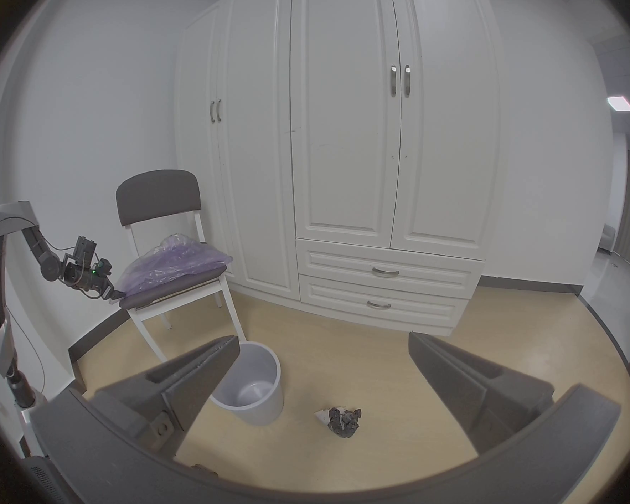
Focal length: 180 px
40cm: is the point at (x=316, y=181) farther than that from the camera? yep
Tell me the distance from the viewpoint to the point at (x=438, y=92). Close to 39.5cm.
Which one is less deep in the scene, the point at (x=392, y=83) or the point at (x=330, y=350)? The point at (x=392, y=83) sits closer.
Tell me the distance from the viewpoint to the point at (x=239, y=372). It's about 57.1cm away.
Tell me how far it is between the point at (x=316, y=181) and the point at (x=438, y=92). My estimate is 53.6cm.
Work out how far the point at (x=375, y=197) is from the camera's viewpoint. 62.7cm from the camera.
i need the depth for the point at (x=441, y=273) 63.9cm from the camera.
